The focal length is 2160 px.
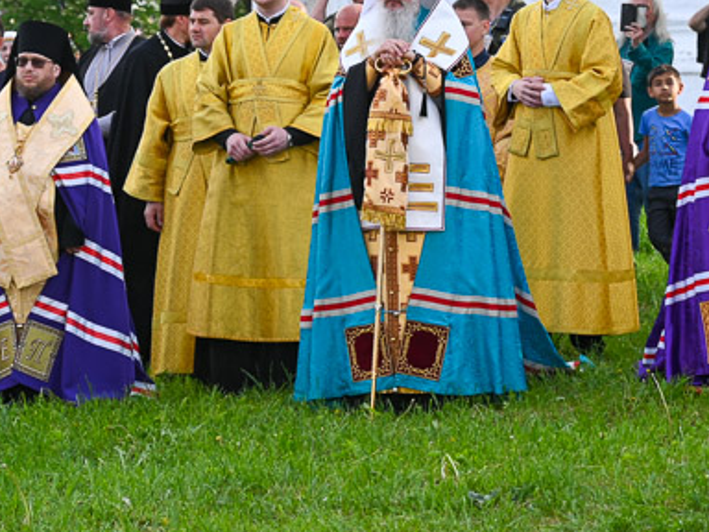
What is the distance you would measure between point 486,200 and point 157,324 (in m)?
1.78

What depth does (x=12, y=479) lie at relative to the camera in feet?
26.1

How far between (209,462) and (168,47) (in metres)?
3.66

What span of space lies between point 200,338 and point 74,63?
4.79ft

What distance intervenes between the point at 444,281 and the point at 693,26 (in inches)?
205

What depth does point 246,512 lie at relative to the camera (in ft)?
24.1

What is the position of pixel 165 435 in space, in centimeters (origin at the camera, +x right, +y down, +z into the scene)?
(-75, 67, 862)

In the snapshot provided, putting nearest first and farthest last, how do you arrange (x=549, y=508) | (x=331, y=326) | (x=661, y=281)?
(x=549, y=508) < (x=331, y=326) < (x=661, y=281)

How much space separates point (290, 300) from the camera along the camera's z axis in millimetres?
9785

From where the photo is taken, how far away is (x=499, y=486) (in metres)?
7.54

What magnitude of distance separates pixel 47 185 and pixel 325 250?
1.33m

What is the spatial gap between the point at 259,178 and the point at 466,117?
103 cm

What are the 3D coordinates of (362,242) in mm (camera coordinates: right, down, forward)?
(36, -100, 9304)

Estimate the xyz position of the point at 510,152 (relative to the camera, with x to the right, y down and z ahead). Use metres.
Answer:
(0.75, -0.55, 10.38)

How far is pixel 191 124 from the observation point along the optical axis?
32.6 feet

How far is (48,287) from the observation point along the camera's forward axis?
384 inches

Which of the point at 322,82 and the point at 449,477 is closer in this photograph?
the point at 449,477

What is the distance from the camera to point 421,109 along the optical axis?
9.26 metres

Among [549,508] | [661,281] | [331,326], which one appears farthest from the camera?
[661,281]

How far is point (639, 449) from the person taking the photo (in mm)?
8020

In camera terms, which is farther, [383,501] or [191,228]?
[191,228]

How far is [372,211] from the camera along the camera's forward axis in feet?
30.1
